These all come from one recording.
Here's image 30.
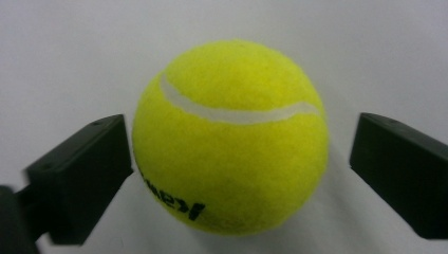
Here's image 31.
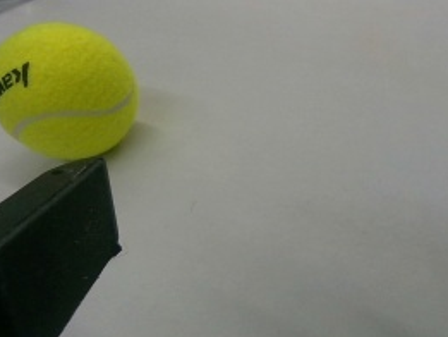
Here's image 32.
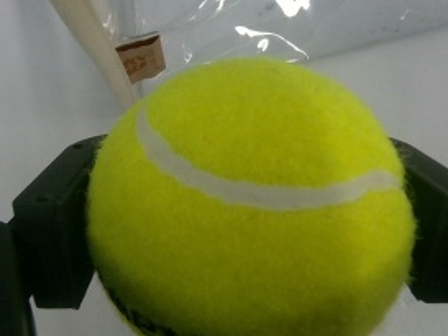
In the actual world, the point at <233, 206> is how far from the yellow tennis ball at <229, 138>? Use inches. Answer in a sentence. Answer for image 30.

Between the point at <233, 206> and the yellow tennis ball at <229, 138>, the distance is 0.7 inches.

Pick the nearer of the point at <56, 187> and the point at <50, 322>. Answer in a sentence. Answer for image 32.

The nearer to the camera, of the point at <56, 187> and the point at <50, 322>, is the point at <56, 187>.

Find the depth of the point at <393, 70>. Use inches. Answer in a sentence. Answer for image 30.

Along the camera's viewing axis, the point at <393, 70> is 4.7 inches out.

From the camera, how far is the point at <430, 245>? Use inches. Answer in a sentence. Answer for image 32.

Looking through the camera, the point at <430, 245> is about 3.1 inches away.

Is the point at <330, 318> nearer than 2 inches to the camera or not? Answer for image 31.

Nope.

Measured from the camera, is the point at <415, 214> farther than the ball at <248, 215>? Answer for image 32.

Yep.

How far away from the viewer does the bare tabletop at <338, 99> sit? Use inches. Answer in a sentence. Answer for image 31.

The image puts the bare tabletop at <338, 99> at a depth of 8.5 inches.

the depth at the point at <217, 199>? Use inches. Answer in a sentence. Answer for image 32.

Seen from the camera, the point at <217, 199> lies at a depth of 2.4 inches.

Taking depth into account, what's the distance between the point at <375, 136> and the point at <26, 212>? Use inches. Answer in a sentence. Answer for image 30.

The estimated distance from the point at <26, 212> to the point at <375, 136> is 4.0 inches.

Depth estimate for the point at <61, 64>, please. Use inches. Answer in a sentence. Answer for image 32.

The depth of the point at <61, 64> is 7.4 inches.

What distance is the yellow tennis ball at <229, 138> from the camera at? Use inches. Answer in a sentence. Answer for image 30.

Measured from the camera, the yellow tennis ball at <229, 138> is 2.2 inches away.

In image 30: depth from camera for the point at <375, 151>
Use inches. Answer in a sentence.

Relative to the camera, the point at <375, 151> sits at a depth of 3.1 inches.

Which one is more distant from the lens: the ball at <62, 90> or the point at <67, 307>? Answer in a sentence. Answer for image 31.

Ranking the ball at <62, 90> and the point at <67, 307> by depth, the farther comes out as the ball at <62, 90>.

